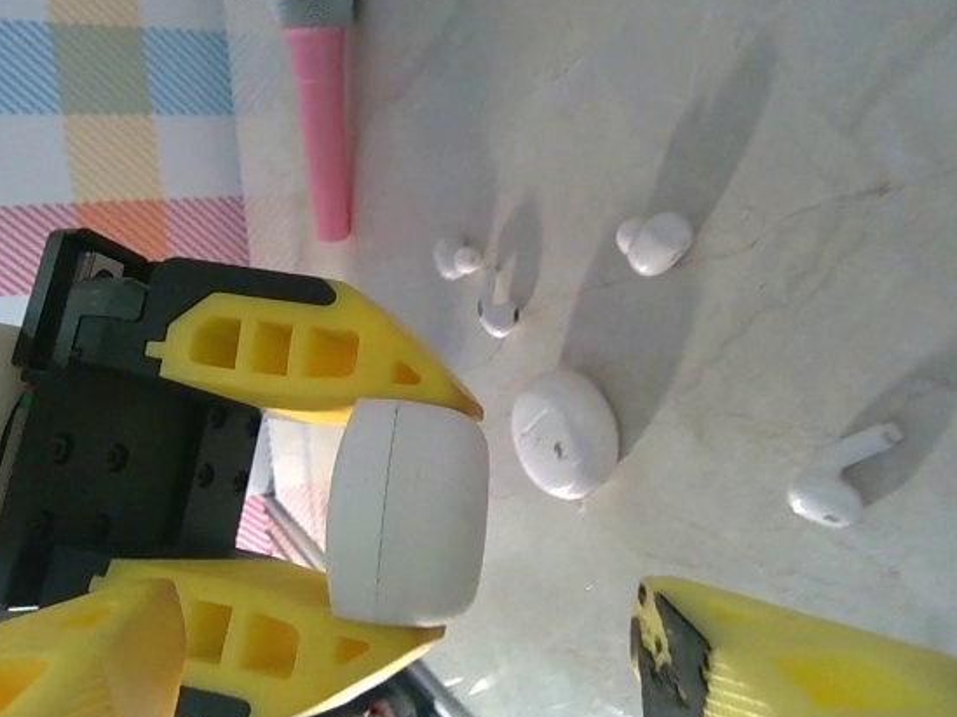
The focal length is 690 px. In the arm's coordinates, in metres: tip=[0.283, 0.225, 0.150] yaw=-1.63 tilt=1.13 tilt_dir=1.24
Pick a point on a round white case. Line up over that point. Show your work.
Round white case: at (563, 435)
Spot straight below the gripper: right of the picture
Gap right in the picture ≈ -0.113 m
Gap up in the picture ≈ -0.029 m
Picture right, in the arm's axes = (cos(yaw), sin(yaw)) = (cos(-1.63), sin(-1.63)) = (-0.059, -0.998)
Picture up, in the arm's axes = (-sin(yaw), cos(yaw)) = (0.998, -0.059)
Move = gap right · picture right + gap up · picture up = -0.113 · (-0.059, -0.998) + (-0.029) · (0.998, -0.059) = (-0.022, 0.114) m
Target = tip + move = (0.283, 0.225) + (-0.022, 0.114) = (0.261, 0.339) m
Distance to move = √((-0.022)² + 0.114²) = 0.116 m
Lined up before the move (within 0.02 m)? 0.116 ≥ 0.02, so no
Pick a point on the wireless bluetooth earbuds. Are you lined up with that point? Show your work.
Wireless bluetooth earbuds: at (827, 492)
Spot straight below the gripper: right of the picture
Gap right in the picture ≈ -0.024 m
Gap up in the picture ≈ -0.019 m
Picture right, in the arm's axes = (cos(yaw), sin(yaw)) = (cos(-1.63), sin(-1.63)) = (-0.059, -0.998)
Picture up, in the arm's axes = (-sin(yaw), cos(yaw)) = (0.998, -0.059)
Move = gap right · picture right + gap up · picture up = -0.024 · (-0.059, -0.998) + (-0.019) · (0.998, -0.059) = (-0.018, 0.025) m
Target = tip + move = (0.283, 0.225) + (-0.018, 0.025) = (0.265, 0.250) m
Distance to move = √((-0.018)² + 0.025²) = 0.031 m
Lined up (within 0.02 m)? 0.031 ≥ 0.02, so no
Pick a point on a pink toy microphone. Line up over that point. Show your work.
Pink toy microphone: at (316, 91)
Spot straight below the gripper: right of the picture
Gap right in the picture ≈ -0.336 m
Gap up in the picture ≈ 0.121 m
Picture right, in the arm's axes = (cos(yaw), sin(yaw)) = (cos(-1.63), sin(-1.63)) = (-0.059, -0.998)
Picture up, in the arm's axes = (-sin(yaw), cos(yaw)) = (0.998, -0.059)
Move = gap right · picture right + gap up · picture up = -0.336 · (-0.059, -0.998) + 0.121 · (0.998, -0.059) = (0.141, 0.328) m
Target = tip + move = (0.283, 0.225) + (0.141, 0.328) = (0.424, 0.553) m
Distance to move = √(0.141² + 0.328²) = 0.357 m
Lined up before the move (within 0.02 m)? 0.357 ≥ 0.02, so no
